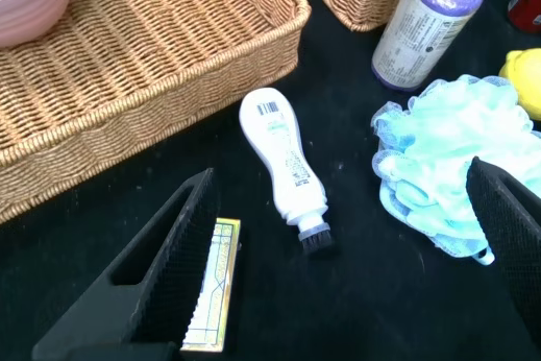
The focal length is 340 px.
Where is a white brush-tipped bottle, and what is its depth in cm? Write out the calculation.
Pixel: (267, 118)
Edges: (255, 90), (319, 248)
Apparent size = sqrt((319 - 255)**2 + (248 - 90)**2) = 170 px
Real size ~ 14.8 cm
Depth = focal length * real size / apparent size = 340 * 14.8 / 170 = 29.6 cm
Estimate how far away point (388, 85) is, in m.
0.364
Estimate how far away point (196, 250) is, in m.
0.099
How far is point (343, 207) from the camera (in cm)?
30.9
